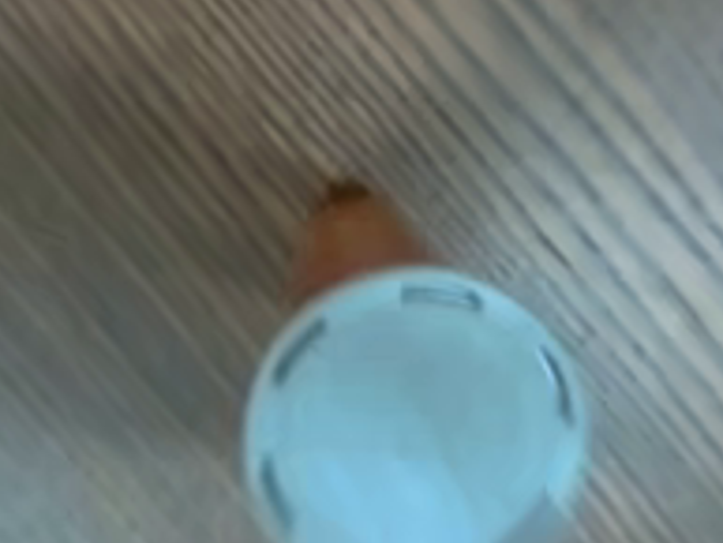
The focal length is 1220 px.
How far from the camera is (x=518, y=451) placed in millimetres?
121

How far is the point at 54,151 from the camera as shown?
248 millimetres

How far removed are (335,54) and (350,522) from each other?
0.144 m

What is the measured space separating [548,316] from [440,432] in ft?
0.459

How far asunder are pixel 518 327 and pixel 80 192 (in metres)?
0.149

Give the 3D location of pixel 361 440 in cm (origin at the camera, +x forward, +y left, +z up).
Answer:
(11.9, 0.0, -1.7)

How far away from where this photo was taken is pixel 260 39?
9.71 inches

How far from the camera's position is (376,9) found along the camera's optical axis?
0.247m

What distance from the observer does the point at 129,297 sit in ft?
0.828

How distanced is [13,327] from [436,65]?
0.334 feet

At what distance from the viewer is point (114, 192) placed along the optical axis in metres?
0.249

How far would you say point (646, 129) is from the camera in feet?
0.827

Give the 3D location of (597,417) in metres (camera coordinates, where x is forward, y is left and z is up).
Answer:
(0.259, -0.050, -0.031)

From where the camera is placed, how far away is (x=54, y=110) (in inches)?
9.72

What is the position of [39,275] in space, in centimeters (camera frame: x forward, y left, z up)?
(25.1, 6.7, -0.1)

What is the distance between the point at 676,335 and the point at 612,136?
0.142 ft

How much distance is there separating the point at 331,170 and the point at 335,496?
0.450 ft

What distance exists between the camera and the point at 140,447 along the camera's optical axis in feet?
0.841
